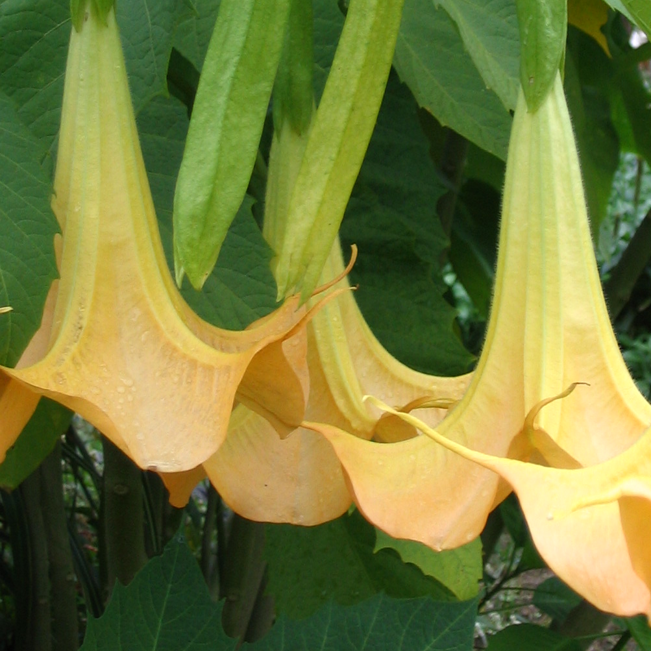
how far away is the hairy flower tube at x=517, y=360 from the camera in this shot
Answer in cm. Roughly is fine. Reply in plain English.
Looks like 52 cm.
